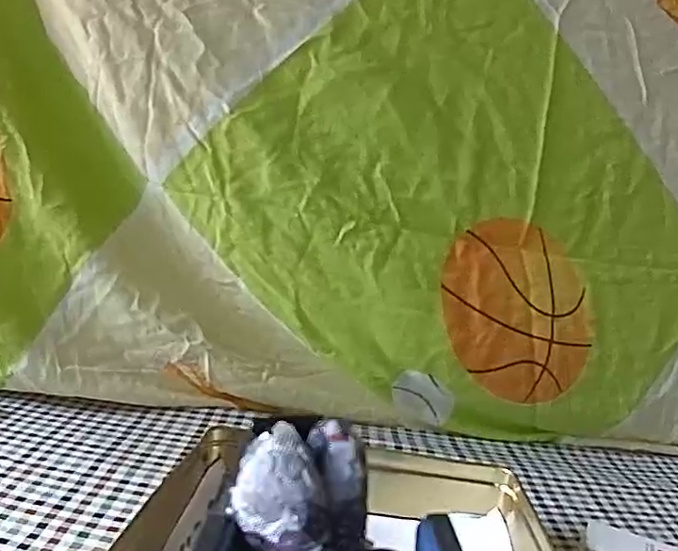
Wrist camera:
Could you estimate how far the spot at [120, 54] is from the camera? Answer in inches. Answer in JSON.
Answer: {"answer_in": 16.7}
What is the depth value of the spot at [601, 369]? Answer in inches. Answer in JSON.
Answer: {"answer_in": 19.4}
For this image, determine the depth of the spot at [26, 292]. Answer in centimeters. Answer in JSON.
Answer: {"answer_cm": 44.4}
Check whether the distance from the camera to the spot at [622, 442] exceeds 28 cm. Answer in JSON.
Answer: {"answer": true}
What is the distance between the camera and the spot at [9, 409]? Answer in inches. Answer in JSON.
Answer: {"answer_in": 17.0}
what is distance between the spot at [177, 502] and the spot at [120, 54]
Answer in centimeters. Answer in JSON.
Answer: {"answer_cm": 35.0}
